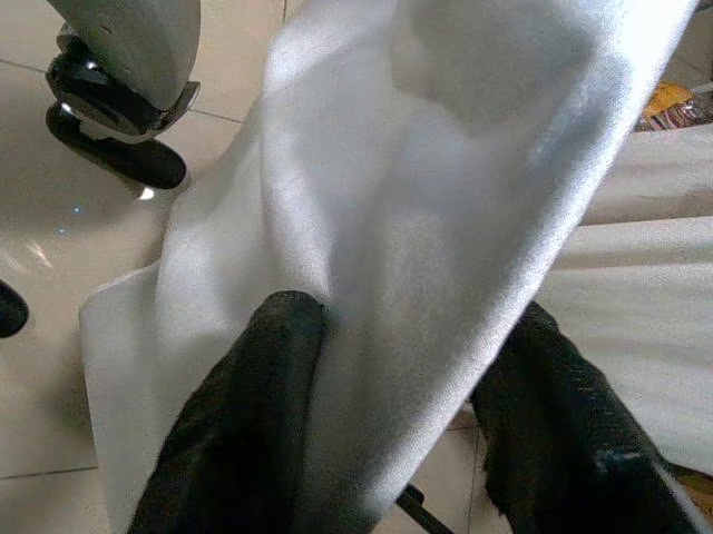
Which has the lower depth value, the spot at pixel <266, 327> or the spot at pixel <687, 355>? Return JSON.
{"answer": "spot at pixel <266, 327>"}

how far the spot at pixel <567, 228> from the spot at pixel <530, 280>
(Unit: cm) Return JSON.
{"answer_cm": 0.9}

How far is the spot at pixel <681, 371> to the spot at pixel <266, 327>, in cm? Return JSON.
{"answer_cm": 62.9}

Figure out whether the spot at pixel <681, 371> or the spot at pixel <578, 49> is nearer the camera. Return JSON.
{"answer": "spot at pixel <578, 49>"}

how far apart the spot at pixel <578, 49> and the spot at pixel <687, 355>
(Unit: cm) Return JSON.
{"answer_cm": 60.9}

